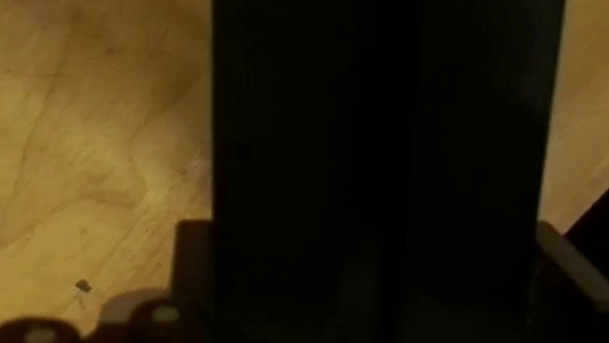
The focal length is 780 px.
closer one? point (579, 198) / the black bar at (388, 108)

The black bar at (388, 108)

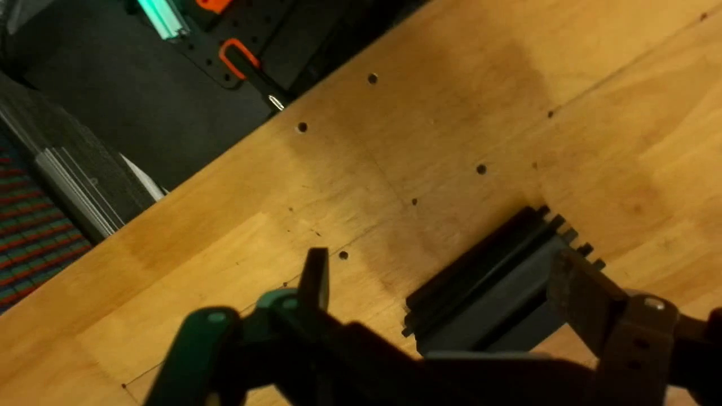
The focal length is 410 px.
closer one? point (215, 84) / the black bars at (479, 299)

The black bars at (479, 299)

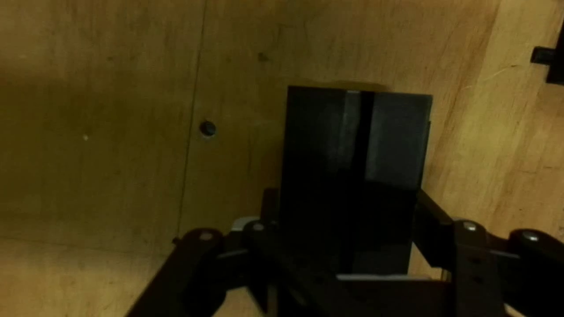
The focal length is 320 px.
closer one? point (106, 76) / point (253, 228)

Point (253, 228)

